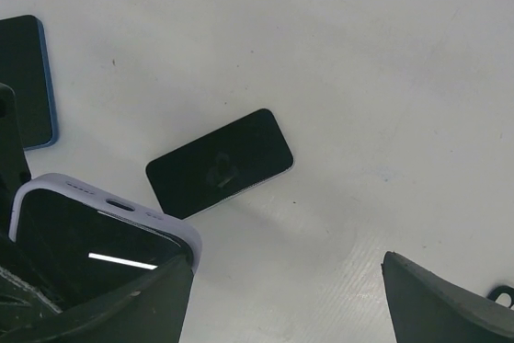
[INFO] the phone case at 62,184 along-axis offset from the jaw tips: 2cm
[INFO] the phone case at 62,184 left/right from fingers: left by 9cm
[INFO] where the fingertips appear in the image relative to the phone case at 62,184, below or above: below
